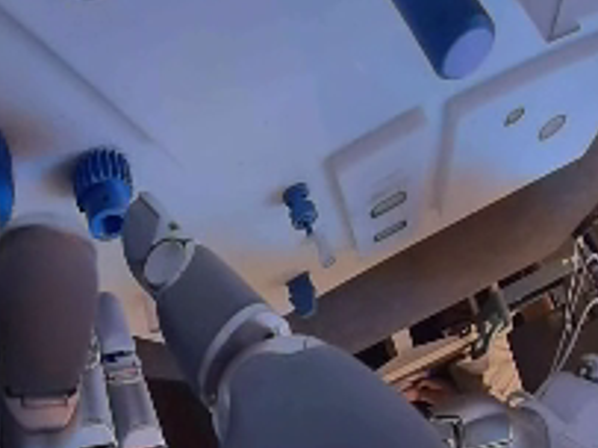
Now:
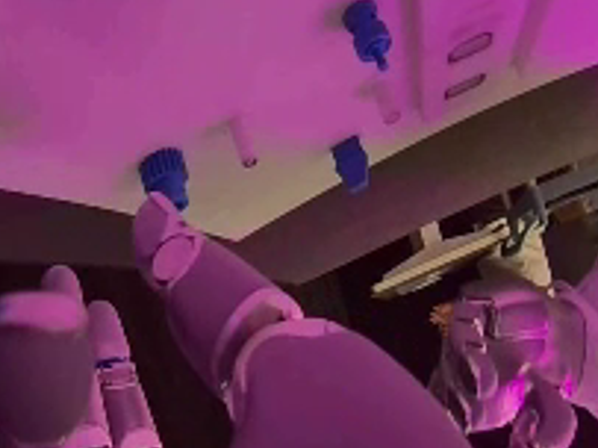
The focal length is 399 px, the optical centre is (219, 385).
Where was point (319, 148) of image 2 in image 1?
[276, 283]
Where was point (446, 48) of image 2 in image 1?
[367, 208]
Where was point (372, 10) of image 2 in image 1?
[304, 191]
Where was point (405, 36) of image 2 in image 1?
[334, 203]
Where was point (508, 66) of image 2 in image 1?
[427, 209]
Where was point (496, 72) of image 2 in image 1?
[417, 216]
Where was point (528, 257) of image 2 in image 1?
[496, 359]
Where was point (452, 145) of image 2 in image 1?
[395, 272]
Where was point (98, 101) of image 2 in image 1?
[104, 258]
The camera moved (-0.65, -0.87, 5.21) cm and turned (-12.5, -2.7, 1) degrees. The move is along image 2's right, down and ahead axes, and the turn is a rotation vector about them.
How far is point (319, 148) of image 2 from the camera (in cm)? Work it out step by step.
Match in image 1: (276, 283)
Lens distortion: too large to triangulate
Depth by eye: about 22.2 cm
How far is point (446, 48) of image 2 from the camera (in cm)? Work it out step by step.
Match in image 1: (367, 208)
Lens distortion: too large to triangulate
Depth by eye: about 13.8 cm
